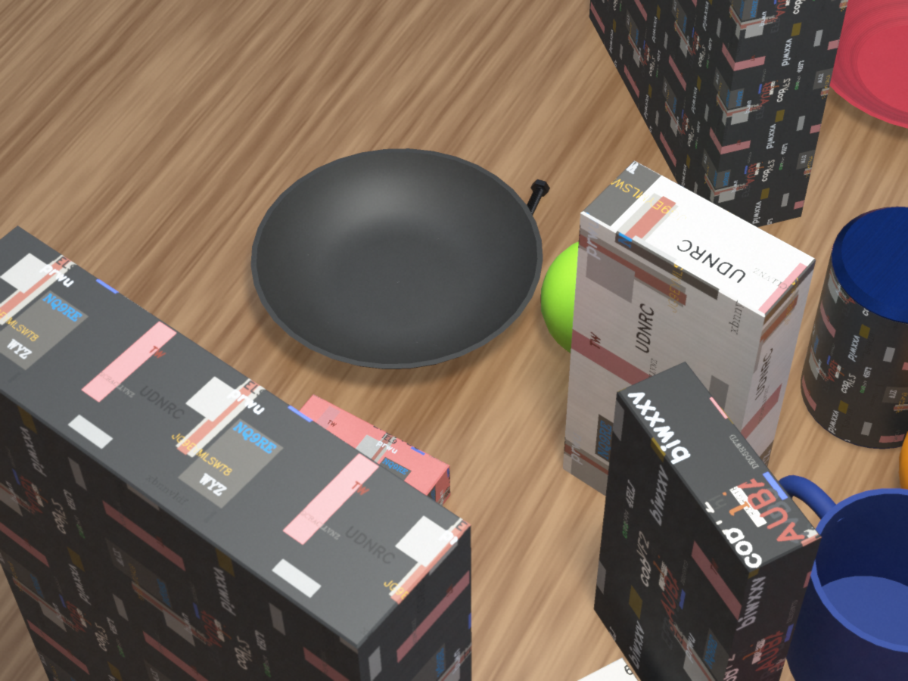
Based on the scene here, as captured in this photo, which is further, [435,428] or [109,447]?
[435,428]

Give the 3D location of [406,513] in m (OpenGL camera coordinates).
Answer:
(-0.015, -0.054, -0.545)

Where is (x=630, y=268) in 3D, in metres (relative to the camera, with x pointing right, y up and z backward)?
(0.075, 0.031, -0.734)

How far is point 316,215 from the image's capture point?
97.4 centimetres

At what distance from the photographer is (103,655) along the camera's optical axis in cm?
71.3

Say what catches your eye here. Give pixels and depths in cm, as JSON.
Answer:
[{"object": "bolt", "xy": [537, 194], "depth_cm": 99.2}, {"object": "bowl", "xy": [396, 258], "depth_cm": 96.8}]

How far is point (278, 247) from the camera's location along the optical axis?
95.4cm

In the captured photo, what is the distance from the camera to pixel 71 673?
2.524 feet

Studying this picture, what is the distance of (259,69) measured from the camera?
1.070m

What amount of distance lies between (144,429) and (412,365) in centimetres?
33.3

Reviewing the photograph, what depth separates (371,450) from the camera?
0.857 meters

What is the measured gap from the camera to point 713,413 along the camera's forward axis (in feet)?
2.254

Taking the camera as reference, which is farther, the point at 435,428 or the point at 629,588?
the point at 435,428

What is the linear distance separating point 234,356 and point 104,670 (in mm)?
243

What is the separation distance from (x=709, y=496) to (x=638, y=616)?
0.131 metres

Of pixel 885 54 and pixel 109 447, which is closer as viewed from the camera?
pixel 109 447

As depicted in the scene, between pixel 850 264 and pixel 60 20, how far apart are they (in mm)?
545

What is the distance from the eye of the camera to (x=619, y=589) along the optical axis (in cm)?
78.6
